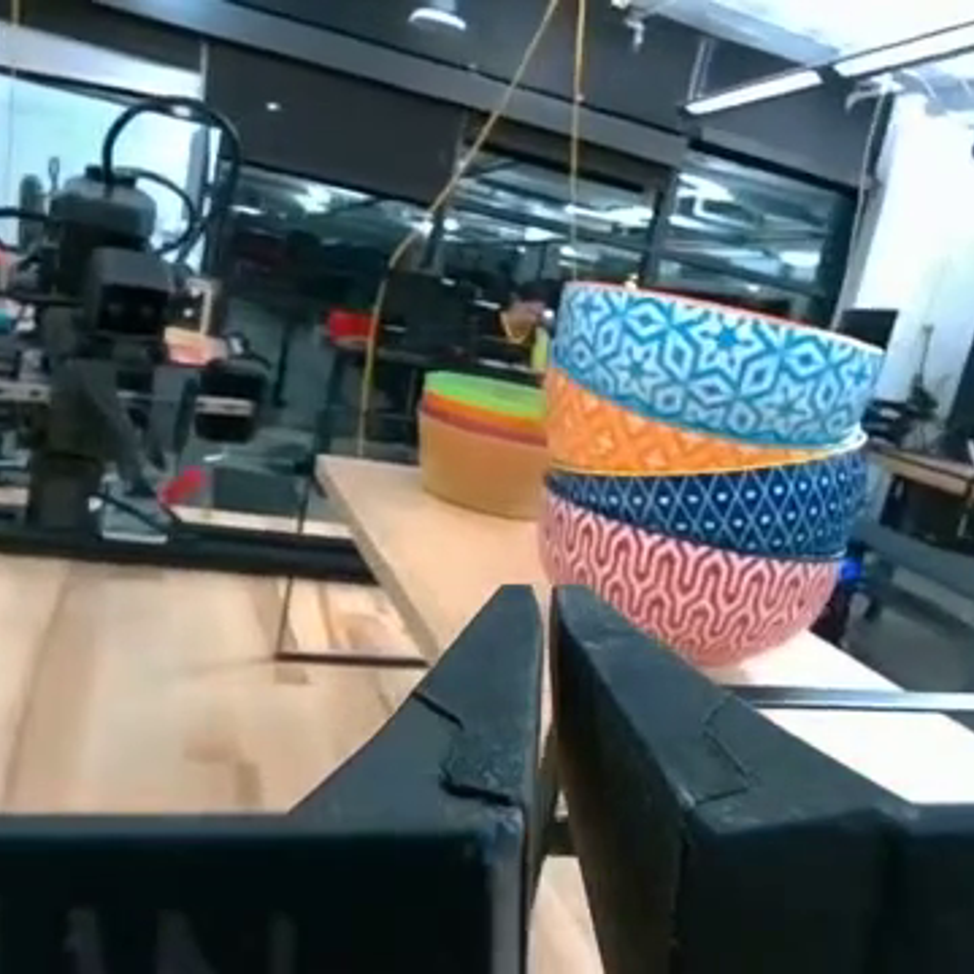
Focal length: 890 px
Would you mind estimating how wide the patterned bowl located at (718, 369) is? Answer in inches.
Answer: 1.6
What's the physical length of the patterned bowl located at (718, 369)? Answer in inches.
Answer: 4.2
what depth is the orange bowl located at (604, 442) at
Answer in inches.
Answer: 11.8
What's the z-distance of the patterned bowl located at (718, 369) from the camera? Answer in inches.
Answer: 11.0
